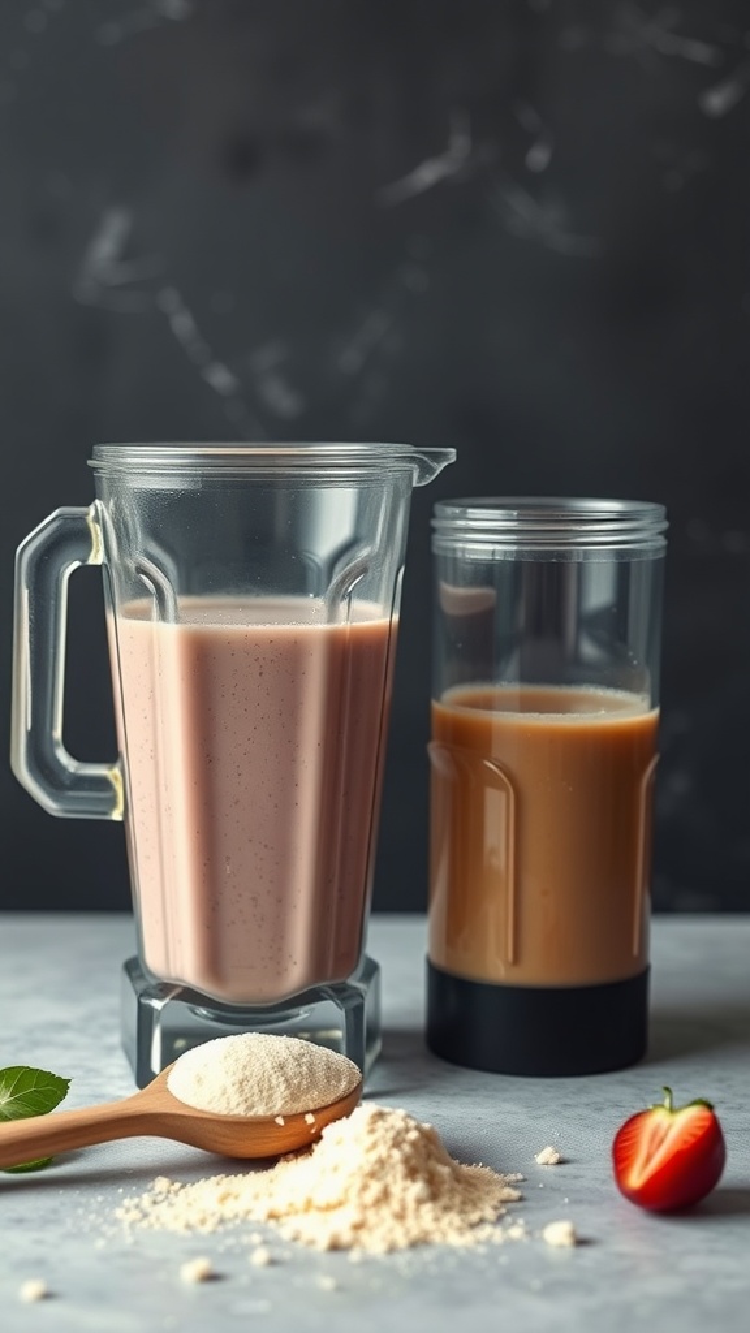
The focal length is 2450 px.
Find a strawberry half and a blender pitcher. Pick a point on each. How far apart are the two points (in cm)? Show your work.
Strawberry half: pixel (668, 1155), depth ~ 79.2 cm
Blender pitcher: pixel (231, 721), depth ~ 87.2 cm
Offset in the image plane ~ 20.1 cm
Depth offset = 87.2 - 79.2 = 8.0 cm
Total distance = sqrt(offset in the image plane**2 + depth offset**2) = sqrt(20.1**2 + 8.0**2) = 21.6 cm
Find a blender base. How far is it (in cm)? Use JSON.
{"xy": [211, 1018], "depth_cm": 90.0}
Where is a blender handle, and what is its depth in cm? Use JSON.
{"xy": [48, 671], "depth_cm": 92.4}
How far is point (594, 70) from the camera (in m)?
1.117
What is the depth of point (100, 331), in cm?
113.0
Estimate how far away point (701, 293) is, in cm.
113.2
